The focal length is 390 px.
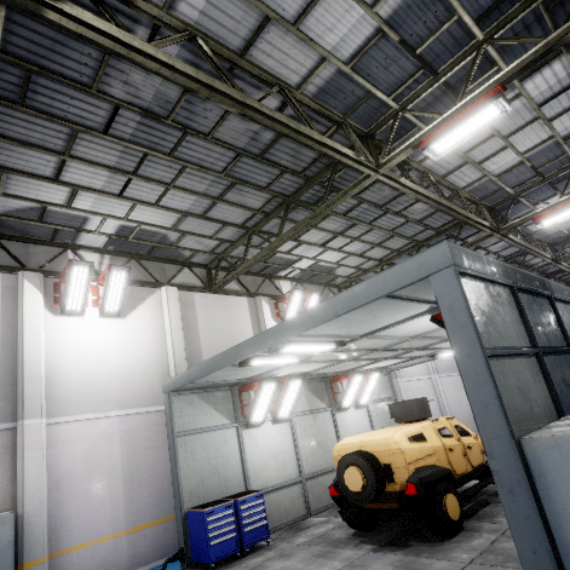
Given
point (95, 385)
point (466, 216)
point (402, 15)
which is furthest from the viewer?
point (466, 216)

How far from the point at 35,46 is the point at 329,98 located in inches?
210

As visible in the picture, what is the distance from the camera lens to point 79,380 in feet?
33.6

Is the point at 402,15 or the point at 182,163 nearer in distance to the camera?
the point at 402,15

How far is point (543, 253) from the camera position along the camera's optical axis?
59.6 feet

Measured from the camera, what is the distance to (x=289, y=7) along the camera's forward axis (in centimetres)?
666

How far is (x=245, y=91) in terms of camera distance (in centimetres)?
796

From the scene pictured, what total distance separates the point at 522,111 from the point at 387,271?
7.94 m

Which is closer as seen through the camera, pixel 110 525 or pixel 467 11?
pixel 467 11

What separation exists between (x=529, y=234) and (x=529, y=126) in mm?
8599

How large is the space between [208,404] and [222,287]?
192 inches

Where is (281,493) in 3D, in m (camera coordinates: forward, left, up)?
(10.63, 0.11, -5.97)

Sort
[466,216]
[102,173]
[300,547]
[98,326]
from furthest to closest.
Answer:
[466,216], [98,326], [102,173], [300,547]

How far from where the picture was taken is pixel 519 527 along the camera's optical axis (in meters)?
3.75

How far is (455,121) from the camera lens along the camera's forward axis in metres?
7.85

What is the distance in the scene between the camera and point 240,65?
7.23 meters

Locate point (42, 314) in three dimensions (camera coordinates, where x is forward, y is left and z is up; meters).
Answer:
(10.18, 6.42, -0.80)

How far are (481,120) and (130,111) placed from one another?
22.4ft

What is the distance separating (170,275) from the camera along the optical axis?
13518 mm

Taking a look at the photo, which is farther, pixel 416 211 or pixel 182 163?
pixel 416 211

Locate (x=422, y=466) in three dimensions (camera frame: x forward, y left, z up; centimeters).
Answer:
(770, -283, -375)

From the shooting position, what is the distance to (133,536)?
31.2 feet

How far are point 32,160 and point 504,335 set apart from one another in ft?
31.3
